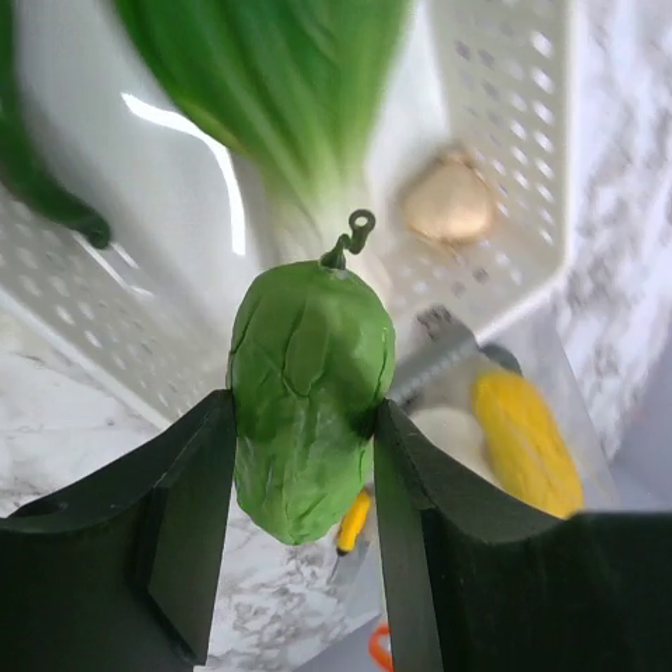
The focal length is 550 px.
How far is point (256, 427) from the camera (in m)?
0.138
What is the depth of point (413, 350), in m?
0.294
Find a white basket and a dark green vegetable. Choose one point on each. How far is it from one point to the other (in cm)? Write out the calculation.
White basket: at (480, 80), depth ~ 25.1 cm
Dark green vegetable: at (312, 346), depth ~ 12.6 cm
Difference in the image plane ~ 14.3 cm
Depth difference = 25.1 - 12.6 = 12.5 cm
Total distance = sqrt(difference in the image plane**2 + depth difference**2) = sqrt(14.3**2 + 12.5**2) = 19.0 cm
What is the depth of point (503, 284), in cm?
29.6
